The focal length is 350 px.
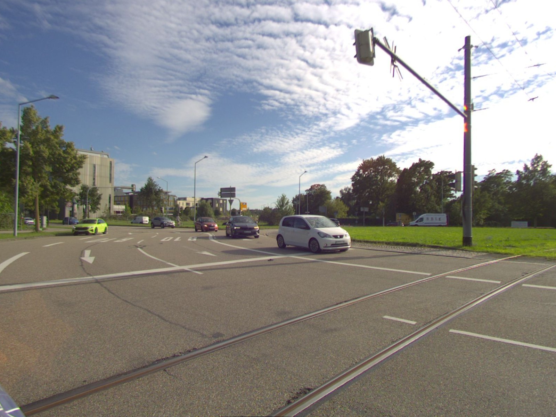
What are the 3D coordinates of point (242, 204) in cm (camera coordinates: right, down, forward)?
(-686, -65, 6647)

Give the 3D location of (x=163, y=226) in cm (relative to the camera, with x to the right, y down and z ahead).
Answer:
(-1591, 242, 4725)

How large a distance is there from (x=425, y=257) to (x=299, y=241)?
4656 millimetres

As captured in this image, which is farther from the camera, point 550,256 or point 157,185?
point 157,185

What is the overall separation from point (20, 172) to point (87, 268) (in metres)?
23.5

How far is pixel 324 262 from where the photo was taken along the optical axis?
35.5ft

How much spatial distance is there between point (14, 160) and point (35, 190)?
9.17 ft

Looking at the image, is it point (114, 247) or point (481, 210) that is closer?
point (114, 247)

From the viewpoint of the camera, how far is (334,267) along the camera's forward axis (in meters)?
10.0

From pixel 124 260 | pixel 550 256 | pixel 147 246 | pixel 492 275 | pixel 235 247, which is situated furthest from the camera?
pixel 147 246

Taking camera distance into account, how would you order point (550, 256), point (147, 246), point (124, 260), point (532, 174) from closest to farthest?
1. point (124, 260)
2. point (550, 256)
3. point (147, 246)
4. point (532, 174)

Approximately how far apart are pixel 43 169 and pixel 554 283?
3212 cm

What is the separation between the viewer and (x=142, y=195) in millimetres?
77050

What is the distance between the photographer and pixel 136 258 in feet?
38.6

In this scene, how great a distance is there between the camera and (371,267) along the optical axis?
9.76 meters

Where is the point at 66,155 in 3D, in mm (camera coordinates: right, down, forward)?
(-18547, -4535, 29454)

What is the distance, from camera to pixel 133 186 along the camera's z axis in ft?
155

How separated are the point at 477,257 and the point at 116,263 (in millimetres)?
11810

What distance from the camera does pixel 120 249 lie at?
15.3 metres

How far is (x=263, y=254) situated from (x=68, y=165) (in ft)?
85.6

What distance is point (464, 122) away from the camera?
48.9 ft

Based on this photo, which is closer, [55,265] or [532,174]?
[55,265]

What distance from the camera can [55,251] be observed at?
1429cm
